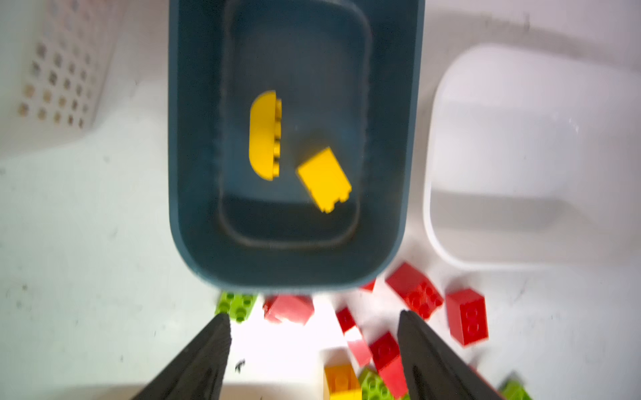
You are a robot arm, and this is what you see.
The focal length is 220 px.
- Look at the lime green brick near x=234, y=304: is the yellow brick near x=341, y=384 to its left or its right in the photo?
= right
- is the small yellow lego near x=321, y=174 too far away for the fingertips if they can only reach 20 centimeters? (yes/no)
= no
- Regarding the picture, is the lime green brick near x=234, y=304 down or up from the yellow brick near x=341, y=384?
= up
